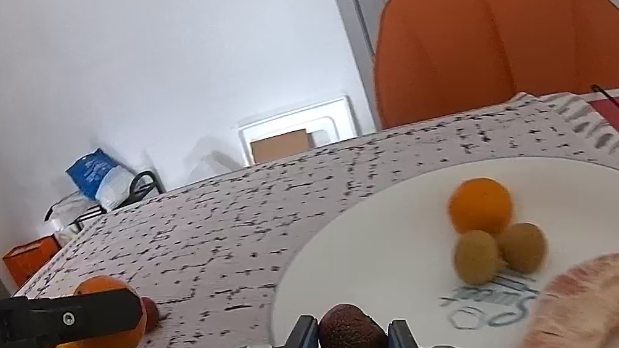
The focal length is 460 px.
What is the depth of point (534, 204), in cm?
26.4
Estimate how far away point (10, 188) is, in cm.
206.3
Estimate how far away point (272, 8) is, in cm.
159.3
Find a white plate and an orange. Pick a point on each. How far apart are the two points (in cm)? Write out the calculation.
White plate: pixel (381, 257), depth: about 27.4 cm
Orange: pixel (481, 204), depth: about 25.9 cm
Gap in the image plane: about 6.5 cm
Depth gap = 27.4 - 25.9 = 1.5 cm
Straight-line distance = sqrt(gap in the image plane^2 + depth gap^2) = sqrt(6.5^2 + 1.5^2) = 6.7 cm
